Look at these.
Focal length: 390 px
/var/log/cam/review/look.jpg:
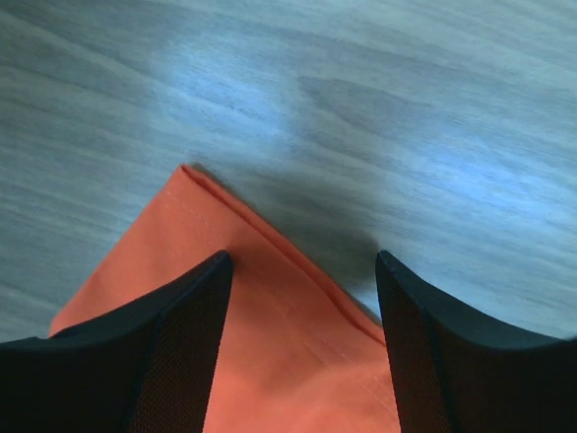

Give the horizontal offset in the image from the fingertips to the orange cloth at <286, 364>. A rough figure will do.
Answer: 7 mm left, roughly.
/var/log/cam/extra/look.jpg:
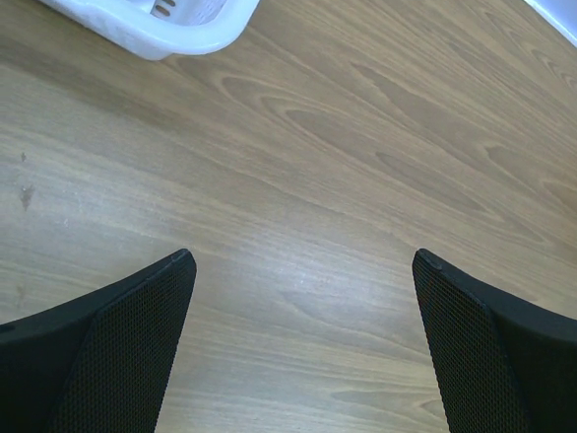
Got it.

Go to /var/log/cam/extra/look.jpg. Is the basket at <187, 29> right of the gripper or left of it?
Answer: Left, judging by the image.
